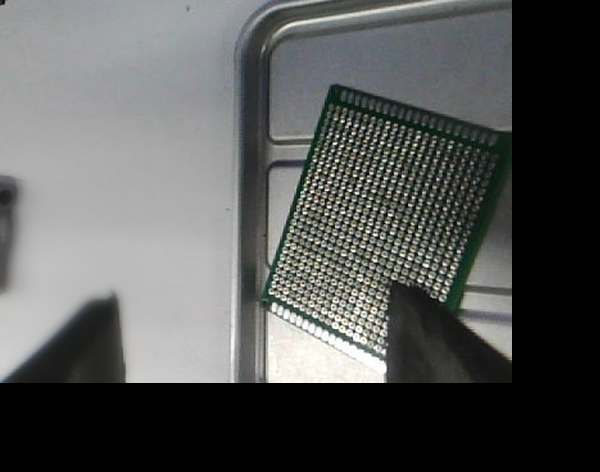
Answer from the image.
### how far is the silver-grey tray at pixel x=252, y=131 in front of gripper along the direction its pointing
11.6 centimeters

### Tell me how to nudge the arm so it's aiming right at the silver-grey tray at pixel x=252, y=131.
0.0 centimeters to the left, then 0.4 centimeters up

